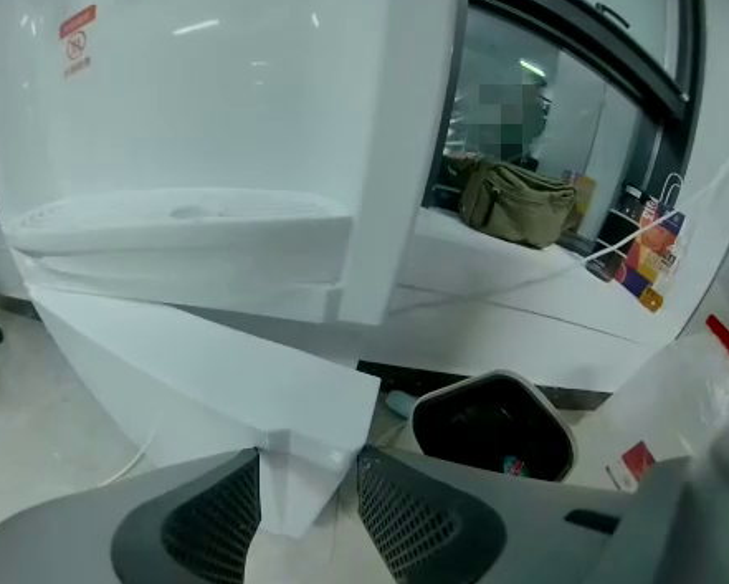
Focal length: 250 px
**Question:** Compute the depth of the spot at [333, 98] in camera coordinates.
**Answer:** 97 millimetres

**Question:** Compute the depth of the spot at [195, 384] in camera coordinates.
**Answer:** 83 millimetres

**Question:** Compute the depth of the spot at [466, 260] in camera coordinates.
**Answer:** 452 millimetres

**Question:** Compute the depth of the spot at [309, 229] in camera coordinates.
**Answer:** 98 millimetres

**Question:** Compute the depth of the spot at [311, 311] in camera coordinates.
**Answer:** 126 millimetres

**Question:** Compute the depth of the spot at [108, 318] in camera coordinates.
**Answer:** 90 millimetres

